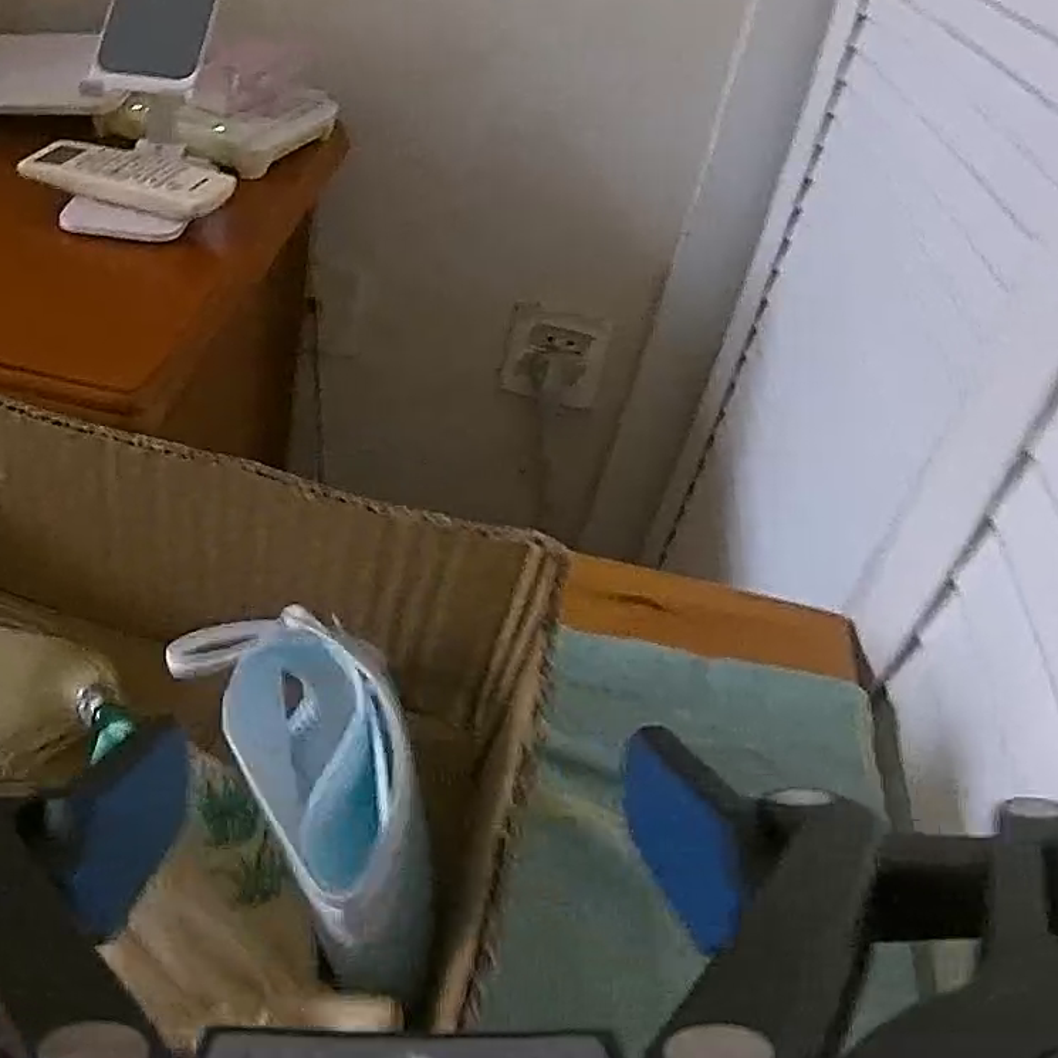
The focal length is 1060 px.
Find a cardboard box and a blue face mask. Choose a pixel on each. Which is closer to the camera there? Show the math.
Cardboard box: pixel (164, 479), depth ~ 24.0 cm
Blue face mask: pixel (341, 805), depth ~ 18.3 cm
Comparison: 18.3 < 24.0
Closer: blue face mask
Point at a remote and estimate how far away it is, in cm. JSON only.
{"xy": [128, 181], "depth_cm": 57.5}
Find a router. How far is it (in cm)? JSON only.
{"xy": [29, 74], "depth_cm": 67.6}
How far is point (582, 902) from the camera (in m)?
0.237
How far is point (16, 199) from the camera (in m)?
0.599
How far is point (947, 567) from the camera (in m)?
0.298
